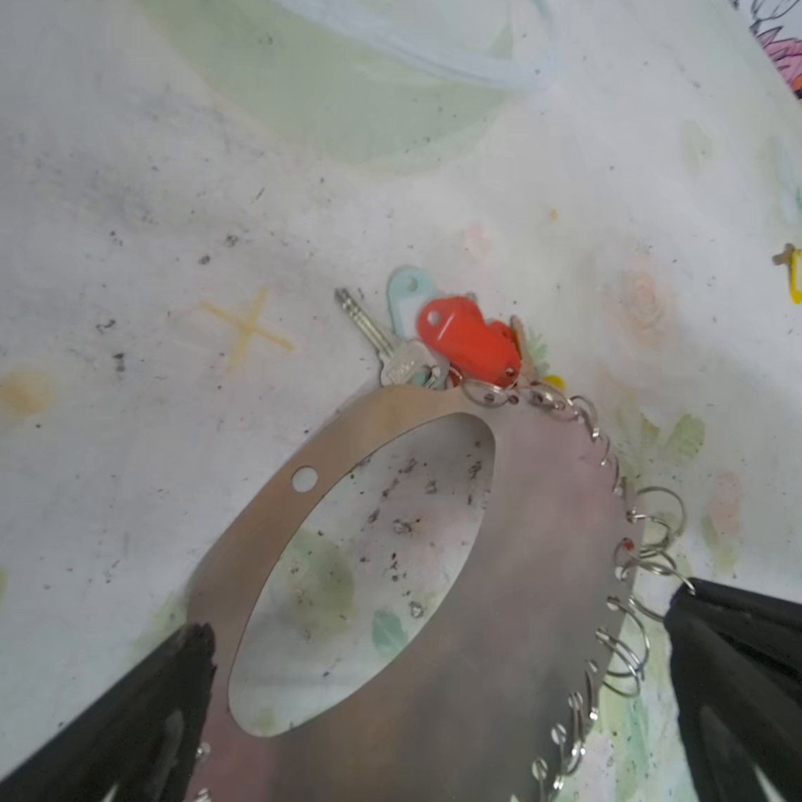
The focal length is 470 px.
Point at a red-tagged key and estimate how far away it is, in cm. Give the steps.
Pixel: (471, 342)
Edges: (424, 307), (517, 373)
Apparent span = sqrt((517 - 424)**2 + (373 - 307)**2) = 114 px
Real span ~ 5.4 cm
Distance = focal length * real span / apparent span = 470 * 5.4 / 114 = 22.3 cm
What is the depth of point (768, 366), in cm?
39.6
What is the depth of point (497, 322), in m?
0.230
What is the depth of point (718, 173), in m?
0.383
